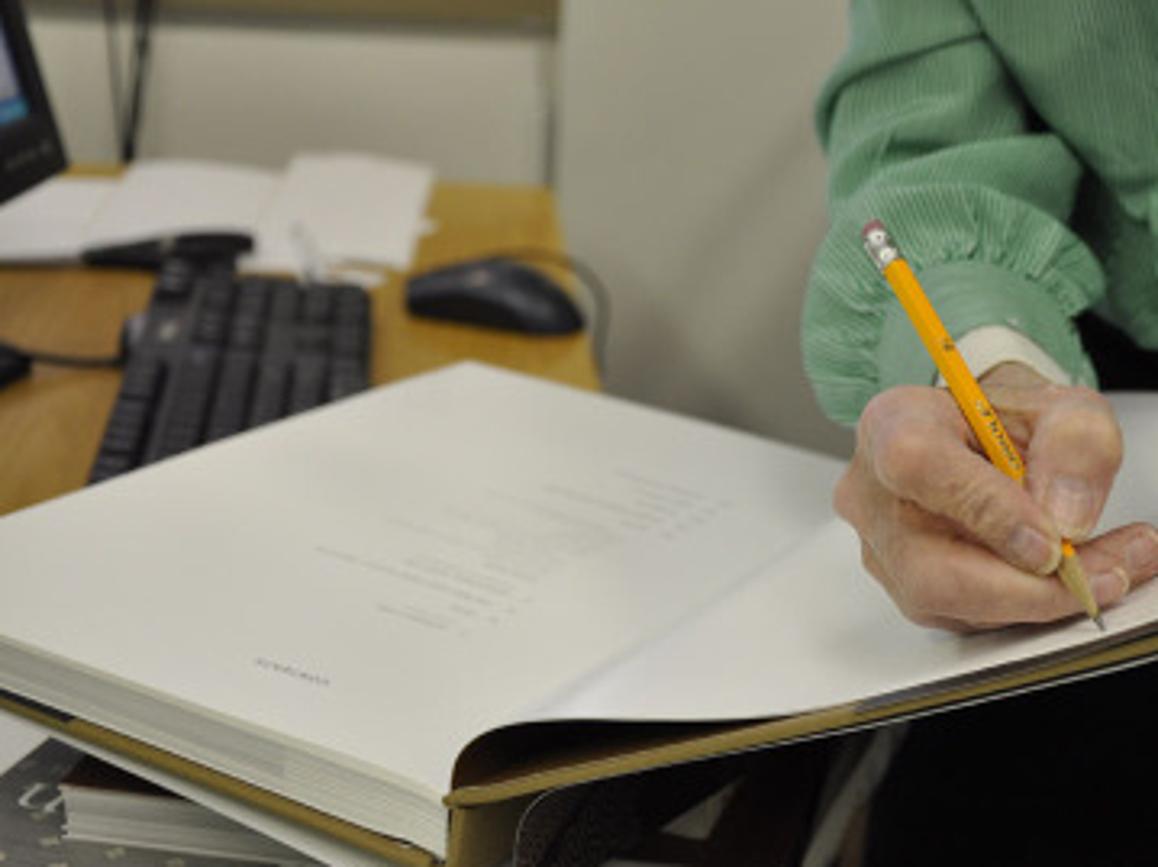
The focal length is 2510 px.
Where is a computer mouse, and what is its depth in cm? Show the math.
Position in the image: (495, 298)
Endpoints: (408, 288), (582, 317)
Apparent size = √((582 - 408)² + (317 - 288)²) = 176 px
True size ≈ 11.8 cm
Distance from the camera = focal length · true size / apparent size = 2510 · 11.8 / 176 = 168.3 cm
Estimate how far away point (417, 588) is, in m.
1.09
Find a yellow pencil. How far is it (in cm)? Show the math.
Position in the image: (962, 385)
Endpoints: (869, 224), (1101, 626)
Apparent size = √((1101 - 869)² + (626 - 224)²) = 464 px
True size ≈ 19.2 cm
Distance from the camera = focal length · true size / apparent size = 2510 · 19.2 / 464 = 103.9 cm
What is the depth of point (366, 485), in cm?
118.9
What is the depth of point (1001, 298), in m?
1.17
